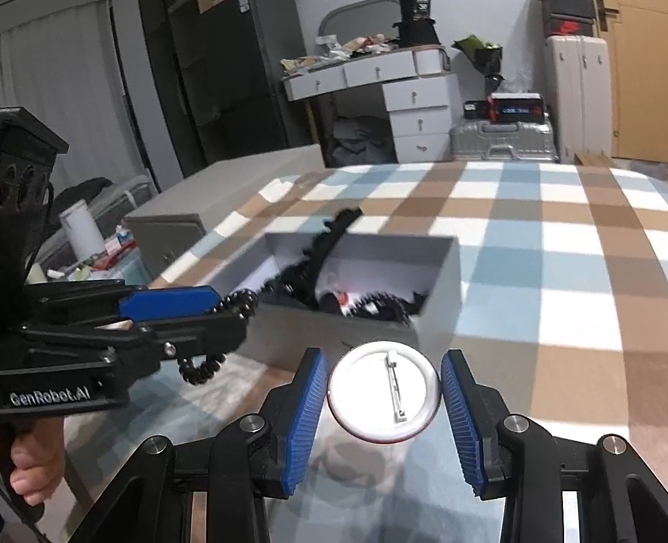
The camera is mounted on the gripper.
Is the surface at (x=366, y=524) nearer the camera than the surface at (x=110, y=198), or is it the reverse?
Of the surface at (x=366, y=524) and the surface at (x=110, y=198), the shallower in depth is the surface at (x=366, y=524).
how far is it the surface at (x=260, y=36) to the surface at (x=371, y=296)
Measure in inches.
In the real scene, the surface at (x=260, y=36) and the surface at (x=371, y=296) are separated by 81.9 in, point to point.
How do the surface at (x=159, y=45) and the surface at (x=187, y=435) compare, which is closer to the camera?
Between the surface at (x=159, y=45) and the surface at (x=187, y=435), the one closer to the camera is the surface at (x=187, y=435).
